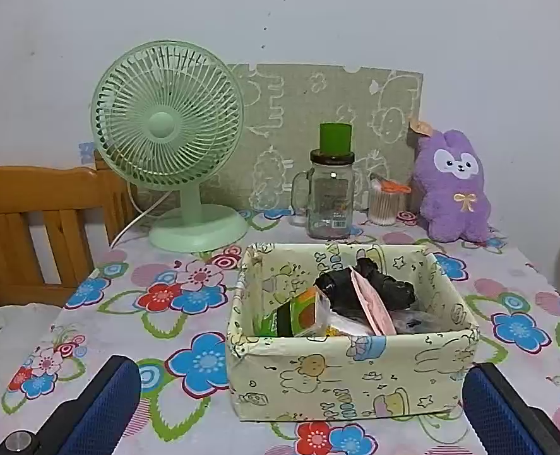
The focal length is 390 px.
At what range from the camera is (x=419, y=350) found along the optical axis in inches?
10.41

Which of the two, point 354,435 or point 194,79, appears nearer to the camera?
point 354,435

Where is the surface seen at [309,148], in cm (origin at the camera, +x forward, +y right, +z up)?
(73.1, 5.4, 15.0)

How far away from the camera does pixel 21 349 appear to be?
47.6 centimetres

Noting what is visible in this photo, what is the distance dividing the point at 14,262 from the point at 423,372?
0.929 meters

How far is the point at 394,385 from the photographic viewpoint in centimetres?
28.1

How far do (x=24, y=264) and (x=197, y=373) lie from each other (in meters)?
0.699

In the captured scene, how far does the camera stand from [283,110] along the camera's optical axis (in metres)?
0.703

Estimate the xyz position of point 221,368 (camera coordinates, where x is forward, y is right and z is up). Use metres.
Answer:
(0.368, -0.060, -0.140)

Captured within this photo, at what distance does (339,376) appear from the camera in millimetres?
274

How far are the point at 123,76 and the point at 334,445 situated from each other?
49.1 centimetres

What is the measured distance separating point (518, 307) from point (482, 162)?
0.390 meters

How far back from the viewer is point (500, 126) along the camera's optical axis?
2.295 feet

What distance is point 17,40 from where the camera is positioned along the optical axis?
61.8 centimetres

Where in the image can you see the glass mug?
(329, 199)

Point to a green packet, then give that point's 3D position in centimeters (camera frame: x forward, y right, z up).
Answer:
(290,315), at (36.4, 0.9, -8.3)

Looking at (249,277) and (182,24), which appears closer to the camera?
(249,277)

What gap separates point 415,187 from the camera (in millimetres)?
743

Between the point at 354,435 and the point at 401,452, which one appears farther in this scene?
the point at 354,435

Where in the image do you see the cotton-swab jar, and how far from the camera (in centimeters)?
(385, 201), 68.0 centimeters
